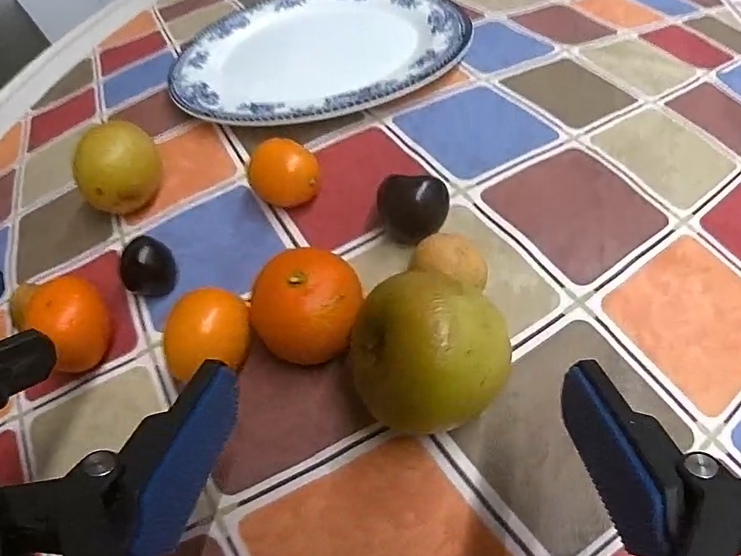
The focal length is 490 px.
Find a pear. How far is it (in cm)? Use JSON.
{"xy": [430, 351], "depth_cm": 12.3}
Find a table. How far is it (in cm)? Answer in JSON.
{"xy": [668, 161], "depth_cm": 23.0}
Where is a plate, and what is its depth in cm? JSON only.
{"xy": [315, 59], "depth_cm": 31.6}
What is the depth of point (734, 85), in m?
0.283
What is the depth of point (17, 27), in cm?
63.4
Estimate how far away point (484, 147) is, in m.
0.243
